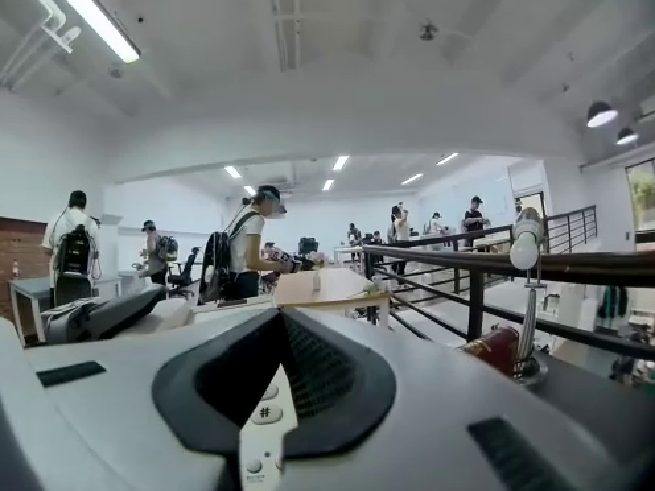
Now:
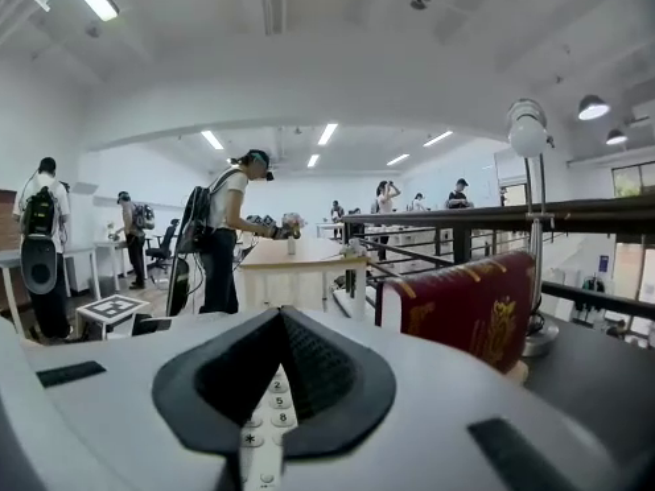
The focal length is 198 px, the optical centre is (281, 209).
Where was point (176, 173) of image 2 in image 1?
[195, 200]
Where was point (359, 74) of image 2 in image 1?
[372, 105]
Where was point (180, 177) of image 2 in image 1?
[199, 203]
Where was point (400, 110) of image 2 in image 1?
[413, 137]
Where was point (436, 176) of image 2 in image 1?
[451, 193]
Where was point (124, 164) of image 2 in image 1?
[146, 194]
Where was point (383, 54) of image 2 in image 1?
[393, 83]
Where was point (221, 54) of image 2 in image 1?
[238, 92]
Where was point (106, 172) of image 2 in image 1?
[130, 202]
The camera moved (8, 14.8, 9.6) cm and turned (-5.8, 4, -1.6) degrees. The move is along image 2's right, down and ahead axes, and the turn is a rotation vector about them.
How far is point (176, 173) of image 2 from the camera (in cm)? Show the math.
In image 1: (195, 200)
Lens distortion: too large to triangulate
Depth by eye ≈ 477.5 cm
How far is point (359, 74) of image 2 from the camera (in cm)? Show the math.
In image 1: (372, 105)
Lens distortion: too large to triangulate
Depth by eye ≈ 211.8 cm
